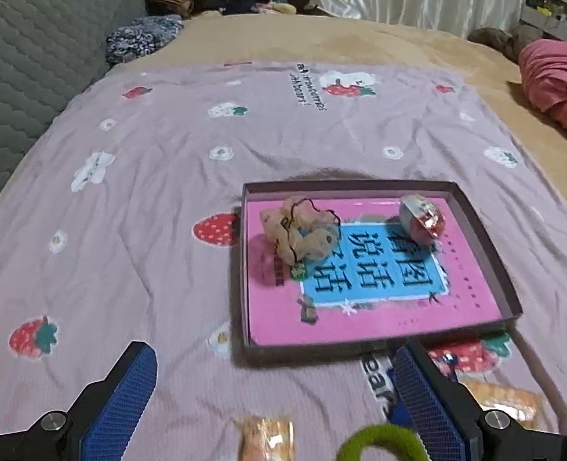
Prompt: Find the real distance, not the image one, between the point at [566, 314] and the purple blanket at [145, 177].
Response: roughly 24.1 in

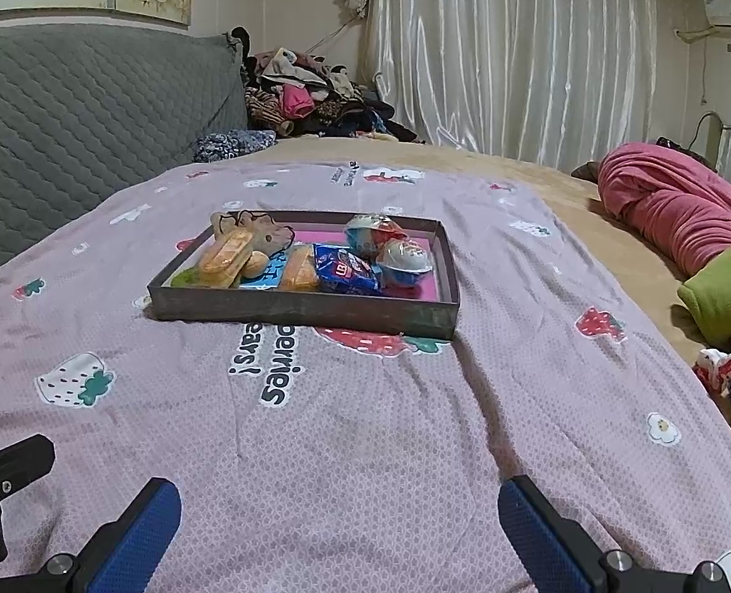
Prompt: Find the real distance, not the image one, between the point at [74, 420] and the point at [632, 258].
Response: roughly 33.2 in

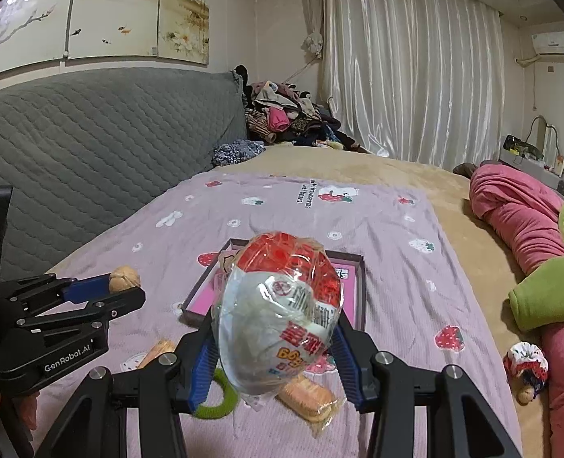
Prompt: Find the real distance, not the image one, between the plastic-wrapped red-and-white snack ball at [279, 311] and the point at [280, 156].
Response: roughly 55.8 in

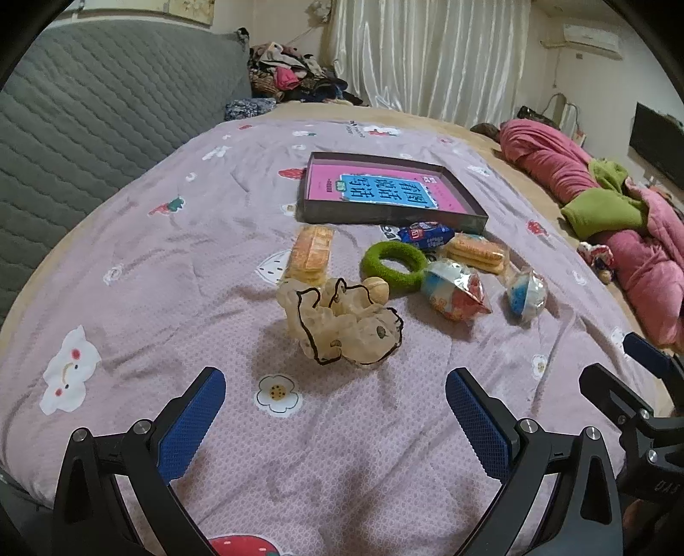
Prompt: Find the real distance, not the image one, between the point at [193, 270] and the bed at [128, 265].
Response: roughly 3.9 in

